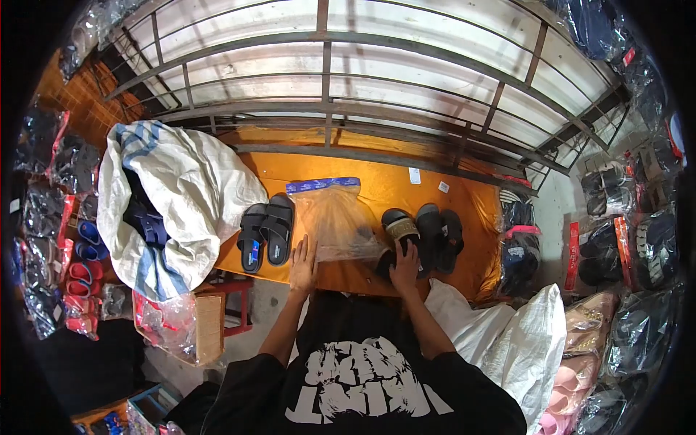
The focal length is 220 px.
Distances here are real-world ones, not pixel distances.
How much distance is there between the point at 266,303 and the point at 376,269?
101.6 cm

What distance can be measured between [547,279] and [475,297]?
1.457ft

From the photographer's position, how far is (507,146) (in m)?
0.585

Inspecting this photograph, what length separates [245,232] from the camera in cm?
78.4

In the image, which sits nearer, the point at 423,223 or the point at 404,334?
the point at 404,334

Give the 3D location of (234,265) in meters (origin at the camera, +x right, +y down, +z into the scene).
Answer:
(-0.454, 0.163, 0.773)

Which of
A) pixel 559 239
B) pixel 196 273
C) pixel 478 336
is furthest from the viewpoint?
pixel 559 239

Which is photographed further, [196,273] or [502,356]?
[196,273]

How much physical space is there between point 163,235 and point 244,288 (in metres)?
0.851

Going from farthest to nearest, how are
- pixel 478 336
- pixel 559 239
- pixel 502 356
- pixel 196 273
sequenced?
1. pixel 559 239
2. pixel 196 273
3. pixel 478 336
4. pixel 502 356

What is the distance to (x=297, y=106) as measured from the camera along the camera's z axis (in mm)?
575

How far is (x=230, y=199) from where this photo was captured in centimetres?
73.5

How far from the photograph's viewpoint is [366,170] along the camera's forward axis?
89.6 centimetres

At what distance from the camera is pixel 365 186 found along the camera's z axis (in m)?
0.877

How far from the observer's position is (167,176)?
54.4cm

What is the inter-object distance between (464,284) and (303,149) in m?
0.826

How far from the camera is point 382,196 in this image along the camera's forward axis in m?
0.874

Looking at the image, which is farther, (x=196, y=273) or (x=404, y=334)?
(x=196, y=273)

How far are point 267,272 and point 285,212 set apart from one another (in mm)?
236

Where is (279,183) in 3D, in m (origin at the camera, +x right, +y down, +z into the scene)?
(-0.293, -0.162, 0.868)

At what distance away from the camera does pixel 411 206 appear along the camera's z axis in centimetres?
85.5

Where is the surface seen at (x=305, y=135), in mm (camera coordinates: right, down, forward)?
(-204, -391, 920)

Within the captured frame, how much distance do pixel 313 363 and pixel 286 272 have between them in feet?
1.436
